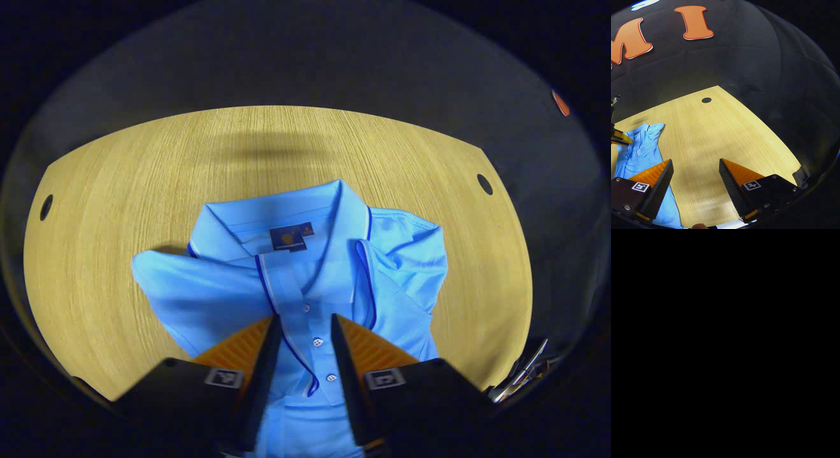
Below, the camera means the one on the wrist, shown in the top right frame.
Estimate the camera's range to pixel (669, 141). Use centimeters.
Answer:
31.7 centimeters.
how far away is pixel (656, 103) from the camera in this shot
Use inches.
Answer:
20.2 inches.
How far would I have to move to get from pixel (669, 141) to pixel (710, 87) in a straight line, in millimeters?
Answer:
448 millimeters.
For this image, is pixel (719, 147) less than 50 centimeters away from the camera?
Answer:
Yep.
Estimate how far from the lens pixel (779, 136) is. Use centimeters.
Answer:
79.3 centimeters.
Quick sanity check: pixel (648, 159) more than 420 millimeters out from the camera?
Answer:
Nope.
